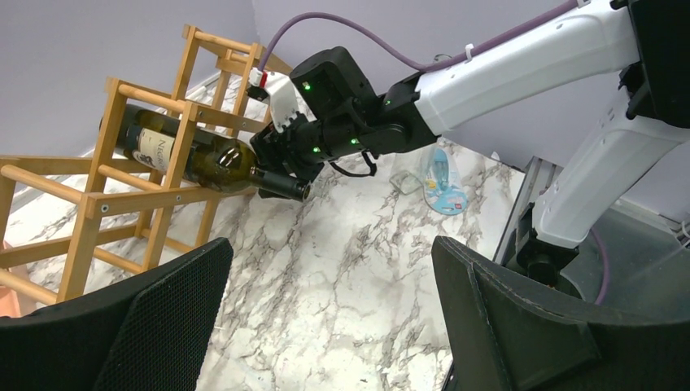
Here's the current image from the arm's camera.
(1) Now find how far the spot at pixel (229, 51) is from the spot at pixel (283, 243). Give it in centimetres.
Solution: 30.7cm
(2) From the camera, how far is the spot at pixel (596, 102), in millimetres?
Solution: 620mm
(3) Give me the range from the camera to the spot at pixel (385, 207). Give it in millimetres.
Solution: 641mm
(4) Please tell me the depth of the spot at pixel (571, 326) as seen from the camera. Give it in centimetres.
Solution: 6.1cm
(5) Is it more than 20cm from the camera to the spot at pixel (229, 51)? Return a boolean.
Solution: true
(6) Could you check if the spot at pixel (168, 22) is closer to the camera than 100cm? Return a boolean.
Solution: true
